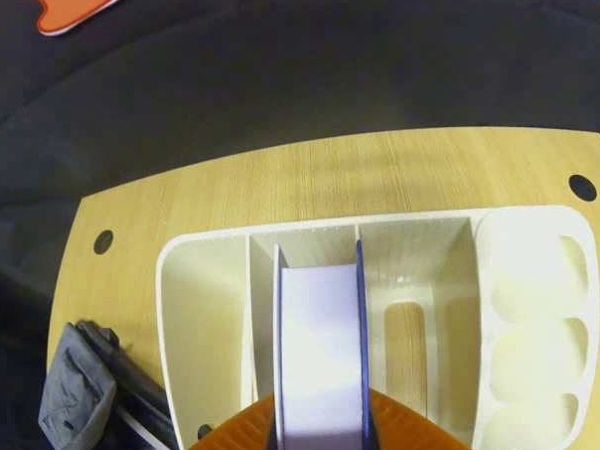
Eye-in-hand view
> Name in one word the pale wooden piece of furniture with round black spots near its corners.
Table
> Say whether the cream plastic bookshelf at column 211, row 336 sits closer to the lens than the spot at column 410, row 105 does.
Yes
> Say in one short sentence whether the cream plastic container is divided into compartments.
Yes, the cream container is divided into compartments.
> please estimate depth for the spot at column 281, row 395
4.4 inches
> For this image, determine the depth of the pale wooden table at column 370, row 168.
18.3 inches
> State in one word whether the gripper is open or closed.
Open
